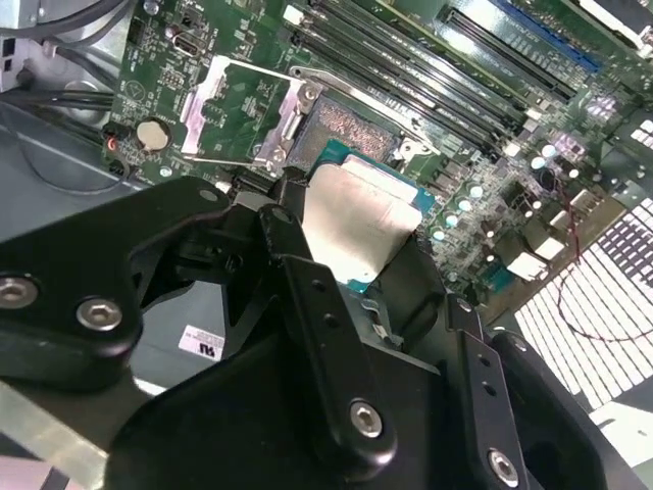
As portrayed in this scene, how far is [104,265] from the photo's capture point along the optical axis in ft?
0.221

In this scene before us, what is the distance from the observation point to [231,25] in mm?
228

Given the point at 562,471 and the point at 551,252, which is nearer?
the point at 562,471

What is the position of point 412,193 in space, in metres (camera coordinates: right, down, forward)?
(0.031, -0.017, 0.140)

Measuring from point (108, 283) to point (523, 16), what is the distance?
23.6cm

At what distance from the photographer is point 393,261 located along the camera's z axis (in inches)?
6.02

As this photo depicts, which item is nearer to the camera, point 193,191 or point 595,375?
point 193,191

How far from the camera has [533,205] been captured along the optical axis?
271 millimetres

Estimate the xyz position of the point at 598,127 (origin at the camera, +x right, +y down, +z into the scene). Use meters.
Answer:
(0.171, -0.073, 0.250)

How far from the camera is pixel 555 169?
0.265m

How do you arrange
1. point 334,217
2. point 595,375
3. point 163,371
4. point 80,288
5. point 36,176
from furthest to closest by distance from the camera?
point 36,176 > point 595,375 > point 163,371 > point 334,217 > point 80,288

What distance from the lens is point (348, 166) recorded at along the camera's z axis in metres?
0.134

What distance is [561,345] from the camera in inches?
9.67

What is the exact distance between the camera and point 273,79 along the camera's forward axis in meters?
0.243

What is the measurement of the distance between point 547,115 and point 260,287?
0.761 feet

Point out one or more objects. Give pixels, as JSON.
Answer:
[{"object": "cpu cover", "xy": [205, 113]}]

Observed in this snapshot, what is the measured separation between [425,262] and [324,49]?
0.154 metres

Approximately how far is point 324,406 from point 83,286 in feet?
0.136
